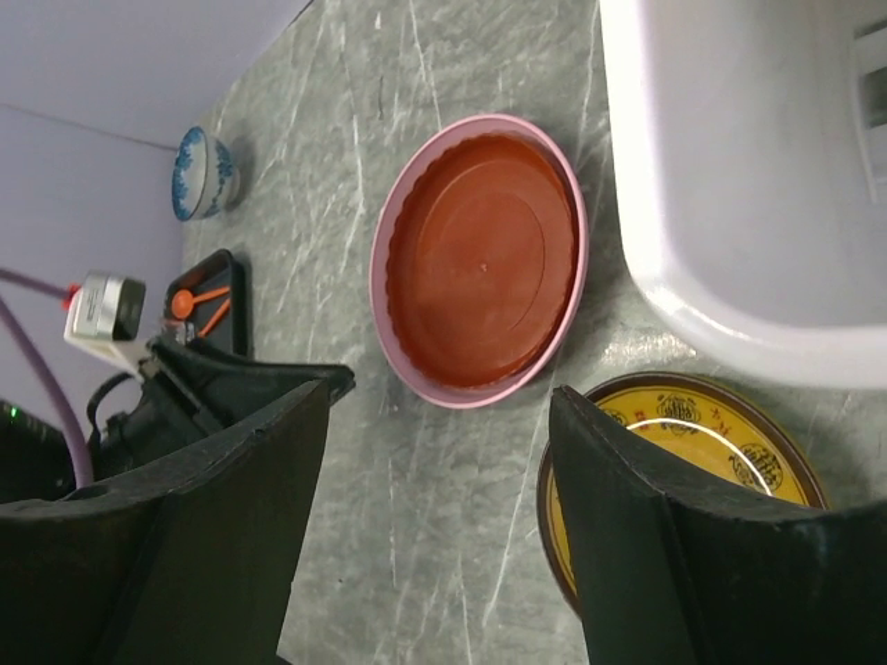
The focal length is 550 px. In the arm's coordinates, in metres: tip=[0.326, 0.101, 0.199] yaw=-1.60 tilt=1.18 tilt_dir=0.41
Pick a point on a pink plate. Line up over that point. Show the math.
Pink plate: at (453, 398)
Spot straight below the gripper: (695, 396)
Error right in the image ≈ -0.158 m
Error up in the image ≈ -0.002 m
Image right, in the arm's axes = (cos(yaw), sin(yaw)) = (cos(-1.60), sin(-1.60)) = (-0.029, -1.000)
Image up, in the arm's axes = (-sin(yaw), cos(yaw)) = (1.000, -0.029)
Move = error right × image right + error up × image up = -0.158 × (-0.029, -1.000) + (-0.002) × (1.000, -0.029) = (0.003, 0.158) m
New position = tip + move = (0.326, 0.101) + (0.003, 0.158) = (0.329, 0.259) m
Length of the move = √(0.003² + 0.158²) = 0.158 m
Lined up to begin with (within 0.02 m)? 0.158 ≥ 0.02, so no
